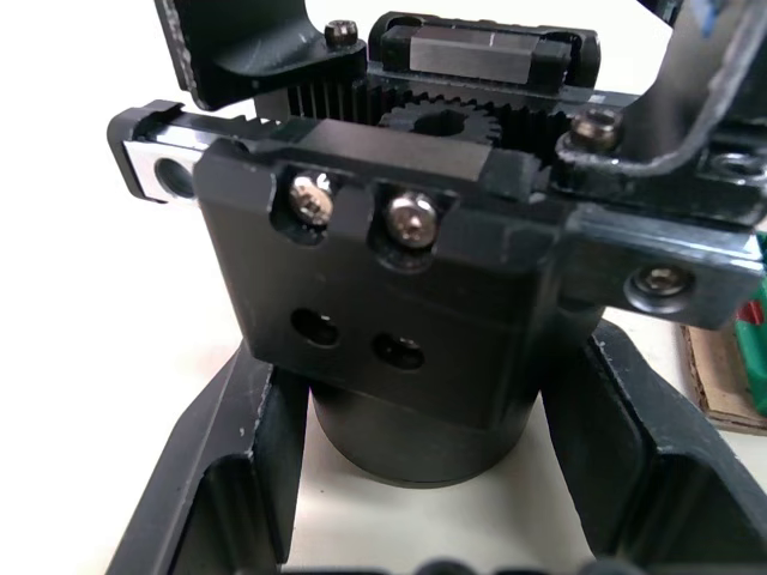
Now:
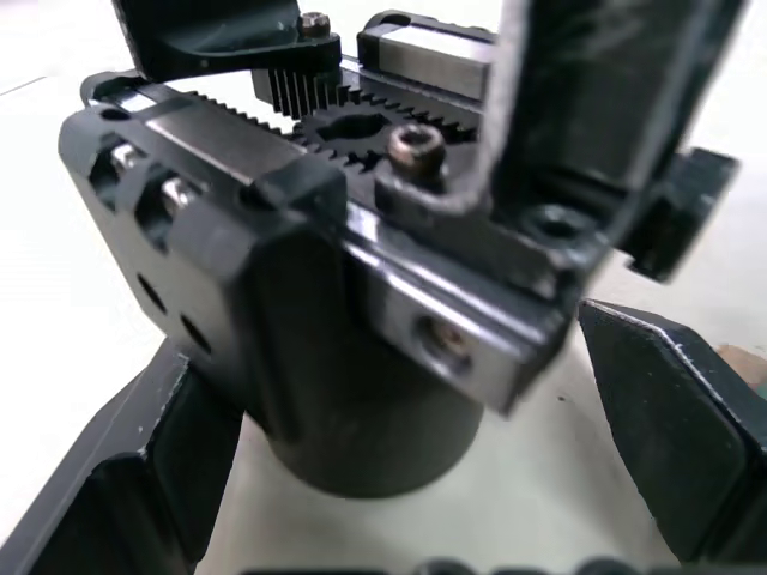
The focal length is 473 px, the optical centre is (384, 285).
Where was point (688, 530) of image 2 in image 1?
on the gripper
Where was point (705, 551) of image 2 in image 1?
on the gripper
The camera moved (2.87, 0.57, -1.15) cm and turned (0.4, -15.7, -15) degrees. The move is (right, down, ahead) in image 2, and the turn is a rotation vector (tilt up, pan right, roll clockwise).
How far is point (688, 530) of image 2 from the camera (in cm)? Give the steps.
Match in image 1: it moves with the camera, so can't triangulate
Depth ≈ 6.6 cm
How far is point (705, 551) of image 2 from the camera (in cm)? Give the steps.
Match in image 1: it moves with the camera, so can't triangulate
Depth ≈ 6.4 cm
